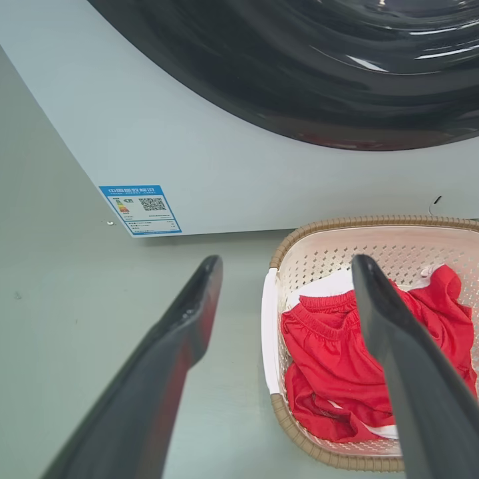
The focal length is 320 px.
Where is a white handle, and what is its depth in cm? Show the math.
Position in the image: (270, 287)
Edges: (268, 271), (270, 394)
Span in the image = sqrt((270 - 268)**2 + (394 - 271)**2) = 123 px
Physical span ~ 11.0 cm
Depth = focal length * physical span / span in the image = 320 * 11.0 / 123 = 28.6 cm
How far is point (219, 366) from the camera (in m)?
0.42
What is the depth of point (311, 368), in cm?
37.4
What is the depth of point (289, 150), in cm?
35.3
